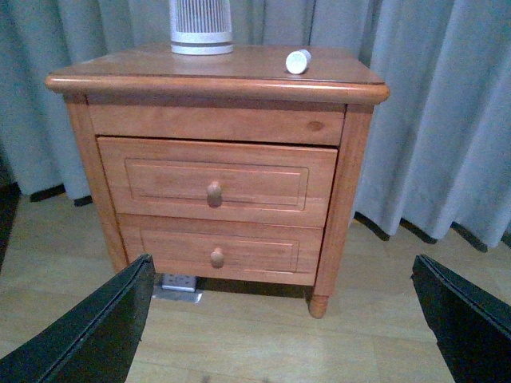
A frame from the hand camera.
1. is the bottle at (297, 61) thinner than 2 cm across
no
